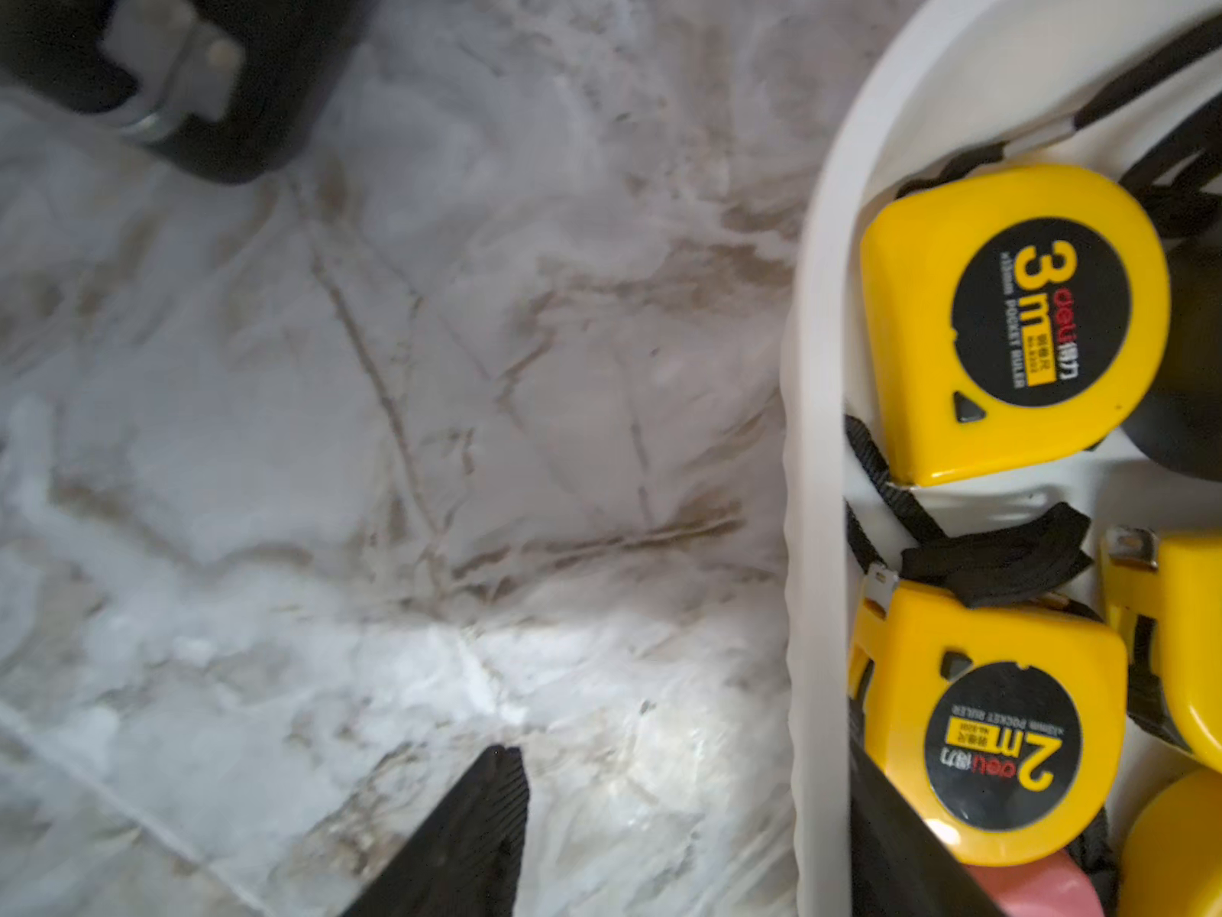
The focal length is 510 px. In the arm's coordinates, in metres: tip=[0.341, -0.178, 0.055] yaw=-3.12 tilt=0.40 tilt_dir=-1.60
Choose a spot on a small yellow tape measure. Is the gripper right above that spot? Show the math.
Small yellow tape measure: at (1010, 265)
Spot straight below the gripper: (670, 666)
Error right in the image ≈ 0.066 m
Error up in the image ≈ 0.089 m
Image right, in the arm's axes = (cos(yaw), sin(yaw)) = (cos(-3.12), sin(-3.12)) = (-1.000, -0.022)
Image up, in the arm's axes = (-sin(yaw), cos(yaw)) = (0.022, -1.000)
Move = error right * image right + error up * image up = 0.066 * (-1.000, -0.022) + 0.089 * (0.022, -1.000) = (-0.064, -0.090) m
Goal = tip + move = (0.341, -0.178) + (-0.064, -0.090) = (0.277, -0.268) m
Length of the move = sqrt((-0.064)^2 + (-0.090)^2) = 0.110 m
Lined up (within 0.02 m)? 0.110 >= 0.02, so no
